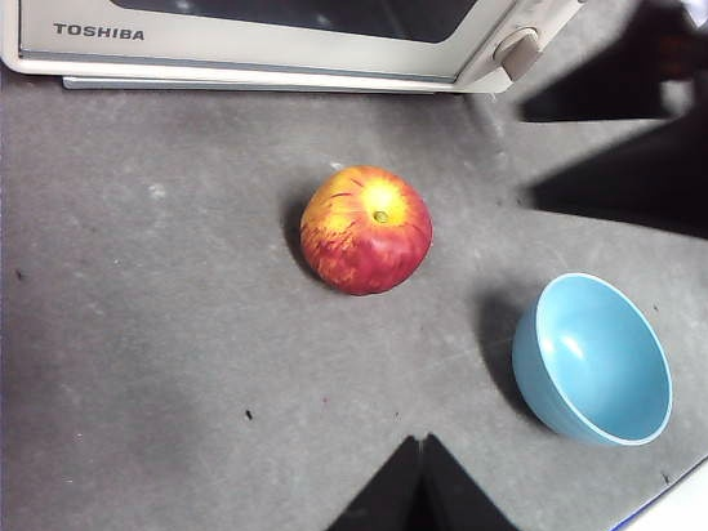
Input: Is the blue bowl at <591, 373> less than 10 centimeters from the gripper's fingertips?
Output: Nope
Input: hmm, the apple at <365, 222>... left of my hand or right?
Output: Left
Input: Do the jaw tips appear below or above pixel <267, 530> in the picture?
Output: Above
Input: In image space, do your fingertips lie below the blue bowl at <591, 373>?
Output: Yep
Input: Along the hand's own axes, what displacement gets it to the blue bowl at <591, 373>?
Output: Right by 12.9 centimeters / down by 13.3 centimeters / forward by 30.2 centimeters
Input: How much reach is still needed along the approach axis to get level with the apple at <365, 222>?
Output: 21.4 centimeters
